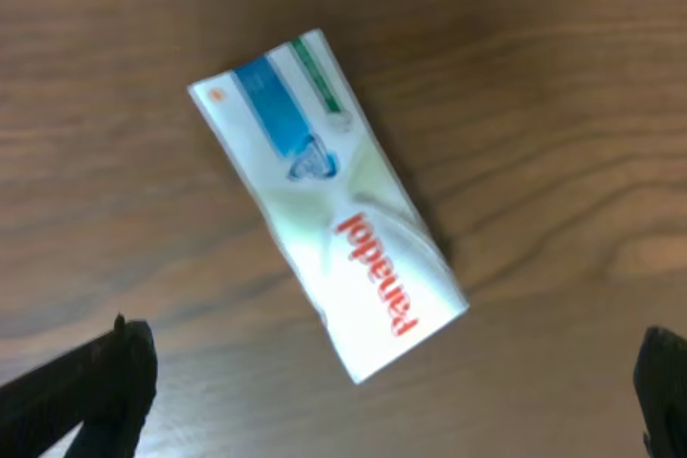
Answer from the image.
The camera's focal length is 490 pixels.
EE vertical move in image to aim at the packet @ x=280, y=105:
up
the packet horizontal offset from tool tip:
left: 4.0cm
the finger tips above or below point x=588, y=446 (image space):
above
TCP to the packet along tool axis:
9.5cm
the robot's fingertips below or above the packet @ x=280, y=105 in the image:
below
